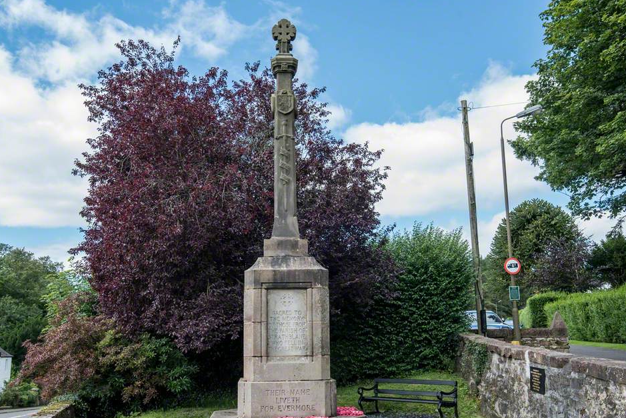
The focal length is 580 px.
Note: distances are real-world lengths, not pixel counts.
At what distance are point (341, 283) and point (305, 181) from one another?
2.63 meters

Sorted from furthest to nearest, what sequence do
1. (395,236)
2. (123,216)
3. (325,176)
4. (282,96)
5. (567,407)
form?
(395,236)
(325,176)
(123,216)
(282,96)
(567,407)

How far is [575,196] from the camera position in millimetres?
22828

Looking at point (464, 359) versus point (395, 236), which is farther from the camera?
point (395, 236)

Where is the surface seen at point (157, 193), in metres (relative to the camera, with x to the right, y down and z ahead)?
(-3.44, -0.35, 12.67)

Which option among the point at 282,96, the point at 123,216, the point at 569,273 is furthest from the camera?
the point at 569,273

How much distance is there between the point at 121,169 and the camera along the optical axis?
13896 mm

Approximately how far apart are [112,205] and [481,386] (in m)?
8.87

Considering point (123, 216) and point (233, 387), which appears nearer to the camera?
point (123, 216)

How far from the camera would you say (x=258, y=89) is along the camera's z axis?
15153mm

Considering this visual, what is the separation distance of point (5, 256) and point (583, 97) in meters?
78.7

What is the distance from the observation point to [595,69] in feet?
59.9

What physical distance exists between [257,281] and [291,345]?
111 centimetres

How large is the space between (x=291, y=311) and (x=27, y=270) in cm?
6767

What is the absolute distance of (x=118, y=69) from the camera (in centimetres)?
1551

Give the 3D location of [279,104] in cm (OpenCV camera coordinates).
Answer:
(-57, -175, 974)

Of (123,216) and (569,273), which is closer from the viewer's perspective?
(123,216)

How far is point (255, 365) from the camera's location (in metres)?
8.59

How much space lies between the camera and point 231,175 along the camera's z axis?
1289 cm

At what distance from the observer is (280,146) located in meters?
9.66

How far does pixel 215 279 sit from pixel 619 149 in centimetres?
1262

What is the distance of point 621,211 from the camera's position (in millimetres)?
22403

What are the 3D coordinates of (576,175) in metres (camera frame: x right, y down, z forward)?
(9.53, -1.22, 21.42)
